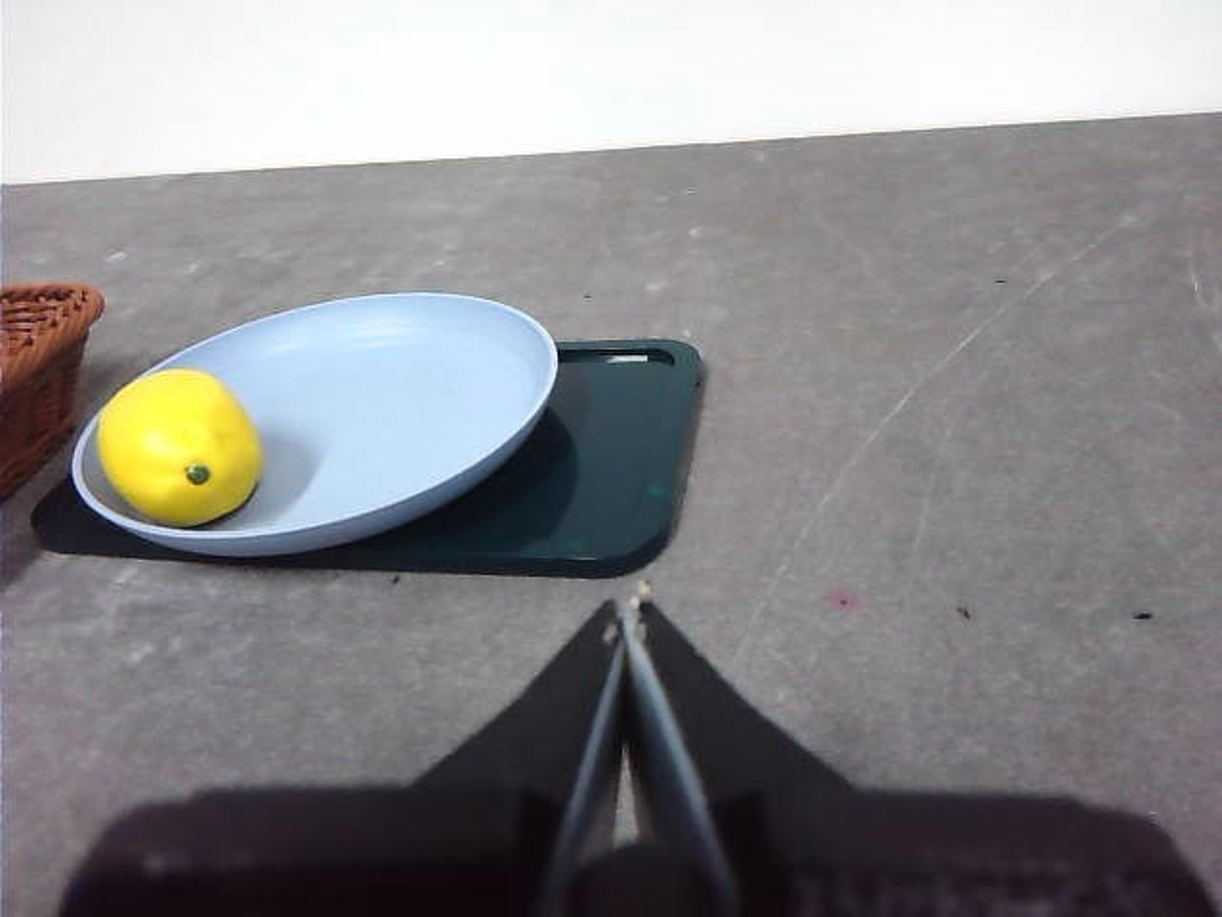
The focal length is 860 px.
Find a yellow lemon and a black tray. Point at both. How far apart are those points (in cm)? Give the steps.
Yellow lemon: pixel (180, 453), depth: about 30.4 cm
Black tray: pixel (583, 505), depth: about 33.2 cm
Gap in the image plane: about 14.1 cm
Depth gap = 33.2 - 30.4 = 2.8 cm
Distance = sqrt(gap in the image plane^2 + depth gap^2) = sqrt(14.1^2 + 2.8^2) = 14.4 cm
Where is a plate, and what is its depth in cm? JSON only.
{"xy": [388, 402], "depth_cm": 39.7}
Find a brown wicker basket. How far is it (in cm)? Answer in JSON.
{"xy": [48, 316], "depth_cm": 41.1}
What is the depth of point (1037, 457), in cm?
33.8
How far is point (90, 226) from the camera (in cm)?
69.4
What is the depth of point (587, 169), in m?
0.692
